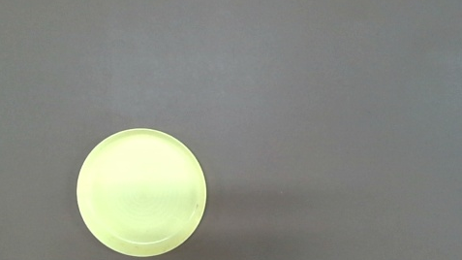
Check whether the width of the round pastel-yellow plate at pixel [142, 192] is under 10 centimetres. Nope
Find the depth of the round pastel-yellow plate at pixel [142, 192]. Its depth is about 55.2 centimetres.
